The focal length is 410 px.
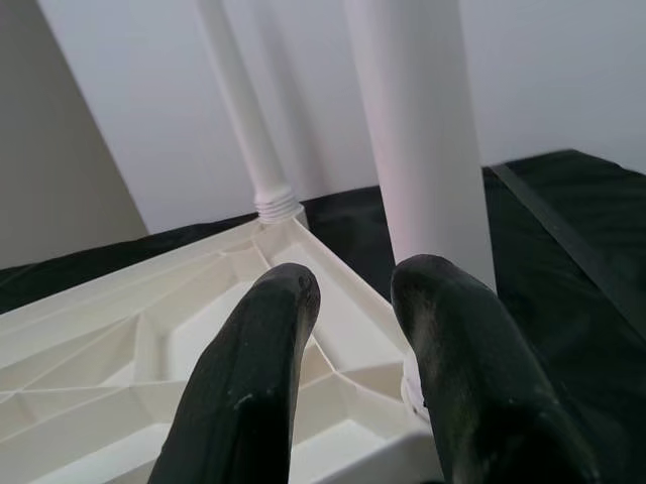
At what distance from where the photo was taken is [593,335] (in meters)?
0.242

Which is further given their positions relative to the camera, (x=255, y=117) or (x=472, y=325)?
(x=255, y=117)

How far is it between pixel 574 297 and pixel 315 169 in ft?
1.144

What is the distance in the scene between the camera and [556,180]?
45.5cm

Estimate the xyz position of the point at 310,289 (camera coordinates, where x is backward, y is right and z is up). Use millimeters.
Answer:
(-88, -2, -12)

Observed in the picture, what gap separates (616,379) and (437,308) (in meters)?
0.195

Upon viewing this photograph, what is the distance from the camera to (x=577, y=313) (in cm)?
26.3

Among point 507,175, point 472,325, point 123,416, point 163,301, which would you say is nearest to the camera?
point 472,325

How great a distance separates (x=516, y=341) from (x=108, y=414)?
248mm

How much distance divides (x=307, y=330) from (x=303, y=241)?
1.055 ft

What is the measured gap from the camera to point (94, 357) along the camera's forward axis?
31.2 centimetres

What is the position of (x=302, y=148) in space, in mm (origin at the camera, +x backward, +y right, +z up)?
(-541, -25, 110)

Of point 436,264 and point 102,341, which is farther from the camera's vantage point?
point 102,341

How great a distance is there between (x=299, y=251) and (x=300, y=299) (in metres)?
0.326

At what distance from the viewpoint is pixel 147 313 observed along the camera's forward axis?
0.344 meters

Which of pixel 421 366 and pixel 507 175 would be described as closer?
pixel 421 366

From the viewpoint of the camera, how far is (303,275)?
8.8 cm

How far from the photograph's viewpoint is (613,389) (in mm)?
203

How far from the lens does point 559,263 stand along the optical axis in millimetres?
324

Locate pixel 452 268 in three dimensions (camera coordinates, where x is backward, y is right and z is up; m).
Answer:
(-0.086, 0.027, -0.008)

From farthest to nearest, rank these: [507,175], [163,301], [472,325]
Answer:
[507,175] → [163,301] → [472,325]

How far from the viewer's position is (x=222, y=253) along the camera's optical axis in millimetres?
389

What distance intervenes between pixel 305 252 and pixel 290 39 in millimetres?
268
